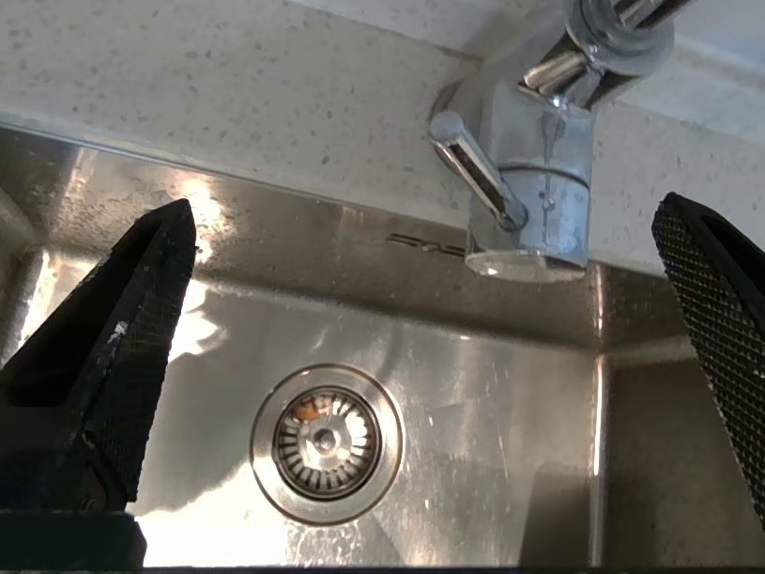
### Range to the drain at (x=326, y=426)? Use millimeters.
Somewhere near 468 millimeters.

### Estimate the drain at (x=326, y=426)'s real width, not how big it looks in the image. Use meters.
About 0.116 meters across.

